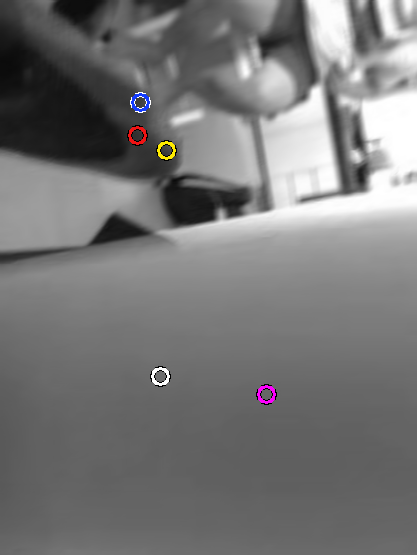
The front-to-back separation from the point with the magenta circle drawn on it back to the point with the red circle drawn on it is 4 cm.
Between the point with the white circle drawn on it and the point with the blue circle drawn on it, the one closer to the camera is the point with the white circle drawn on it.
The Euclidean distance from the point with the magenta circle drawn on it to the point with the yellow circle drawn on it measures 6 cm.
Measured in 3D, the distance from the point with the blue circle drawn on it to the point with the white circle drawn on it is 5 cm.
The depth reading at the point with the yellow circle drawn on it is 9 cm.
